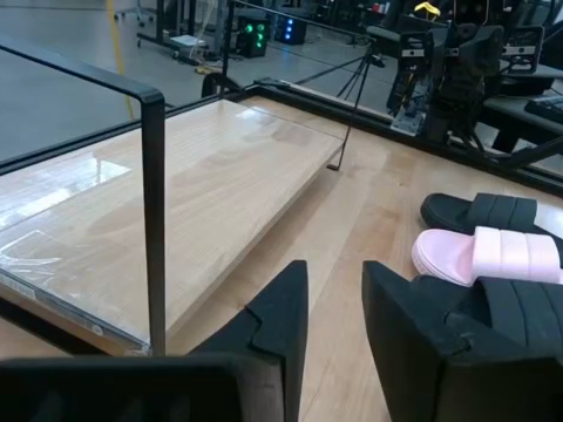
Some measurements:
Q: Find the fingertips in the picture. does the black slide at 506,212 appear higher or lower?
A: Higher
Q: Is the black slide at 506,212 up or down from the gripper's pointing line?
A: Down
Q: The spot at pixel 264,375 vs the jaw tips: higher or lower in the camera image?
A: Lower
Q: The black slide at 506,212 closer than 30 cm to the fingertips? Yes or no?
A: No
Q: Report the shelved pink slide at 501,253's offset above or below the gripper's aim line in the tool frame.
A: 9.7 cm down
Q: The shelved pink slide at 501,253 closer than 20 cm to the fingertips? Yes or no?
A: No
